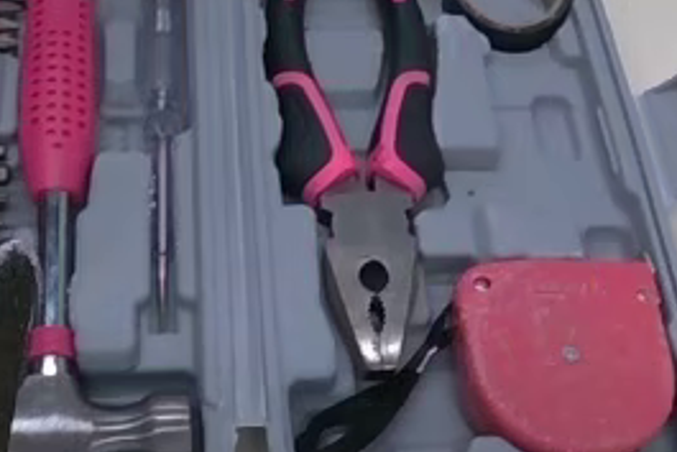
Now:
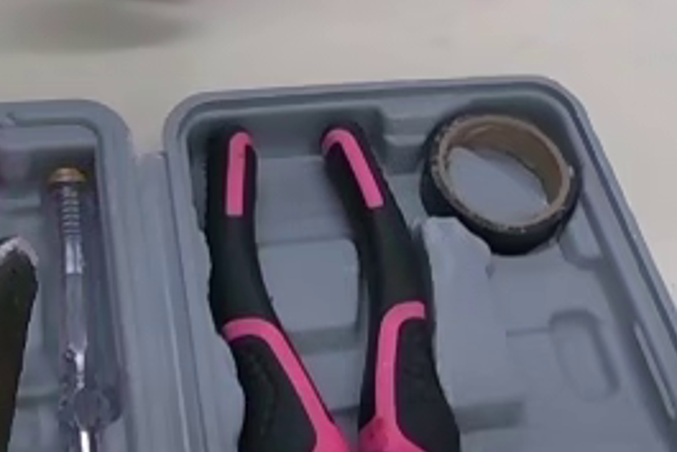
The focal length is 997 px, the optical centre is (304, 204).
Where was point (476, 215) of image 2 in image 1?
[481, 16]
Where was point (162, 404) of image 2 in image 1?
[220, 122]
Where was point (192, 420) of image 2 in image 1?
[242, 136]
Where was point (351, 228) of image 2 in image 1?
[381, 21]
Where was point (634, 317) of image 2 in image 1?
[598, 102]
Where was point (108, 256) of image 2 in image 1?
[189, 20]
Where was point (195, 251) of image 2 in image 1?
[255, 22]
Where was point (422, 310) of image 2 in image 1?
[427, 78]
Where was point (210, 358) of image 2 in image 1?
[260, 97]
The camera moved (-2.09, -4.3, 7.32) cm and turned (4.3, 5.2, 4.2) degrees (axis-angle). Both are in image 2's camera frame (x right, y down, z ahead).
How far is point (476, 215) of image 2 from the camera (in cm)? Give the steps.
Match in image 1: (481, 16)
Lens distortion: small
With the camera's turn undone = (481, 16) rotated by (-4.3, -5.2, -4.2) degrees = (376, 85)
Parallax in y = 85 − 215 = -130 px
Pixels from centre = 85 − 204 = -119 px
Depth = (focal length × move down − pixels from centre × move ahead) ÷ parallax = (997 × (-4.3) − (-119) × 7.32) ÷ (-130) = (-4287.1 − (-871.08)) ÷ (-130) = -3416.02 ÷ (-130) = 26.3 cm
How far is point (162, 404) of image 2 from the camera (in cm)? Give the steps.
Match in image 1: (220, 122)
Lens distortion: small
With the camera's turn undone = (220, 122) rotated by (-4.3, -5.2, -4.2) degrees = (125, 206)
Parallax in y = 206 − 404 = -198 px
Pixels from centre = 206 − 204 = 2 px
Depth = (focal length × move down − pixels from centre × move ahead) ÷ parallax = (997 × (-4.3) − 2 × 7.32) ÷ (-198) = (-4287.1 − 14.64) ÷ (-198) = -4301.74 ÷ (-198) = 21.7 cm
